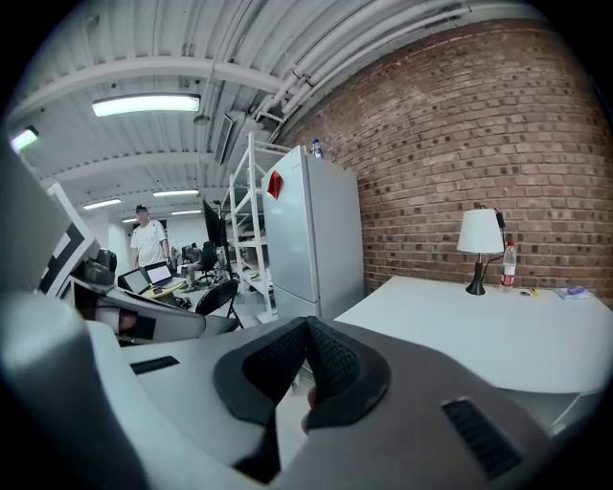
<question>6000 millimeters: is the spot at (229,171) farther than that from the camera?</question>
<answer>nope</answer>
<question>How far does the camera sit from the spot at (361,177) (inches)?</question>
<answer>Approximately 40.8 inches.</answer>
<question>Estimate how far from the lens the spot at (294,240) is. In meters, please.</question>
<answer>Around 0.790 meters.</answer>
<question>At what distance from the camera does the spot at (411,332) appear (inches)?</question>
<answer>The depth is 13.4 inches.</answer>
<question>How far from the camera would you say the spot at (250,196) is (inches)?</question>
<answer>43.6 inches, roughly.</answer>
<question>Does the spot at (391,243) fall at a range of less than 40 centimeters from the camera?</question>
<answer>nope</answer>
